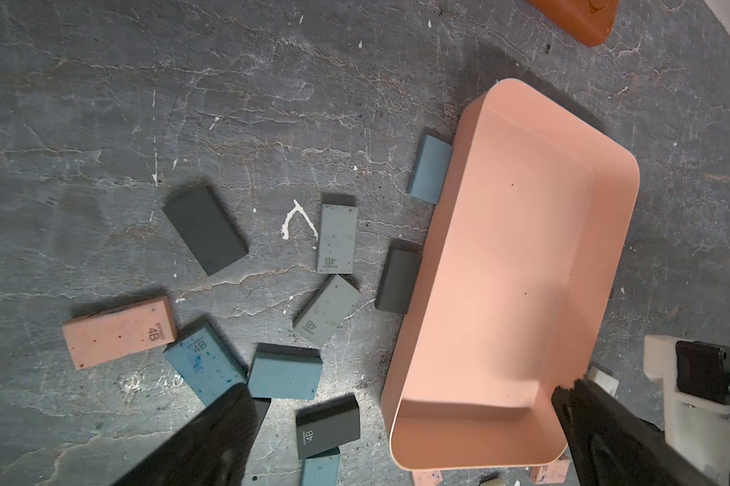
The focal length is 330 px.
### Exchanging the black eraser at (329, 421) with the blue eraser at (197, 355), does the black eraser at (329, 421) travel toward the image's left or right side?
left

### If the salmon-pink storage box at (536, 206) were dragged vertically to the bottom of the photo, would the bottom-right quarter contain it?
yes

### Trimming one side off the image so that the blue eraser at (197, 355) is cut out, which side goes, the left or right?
left

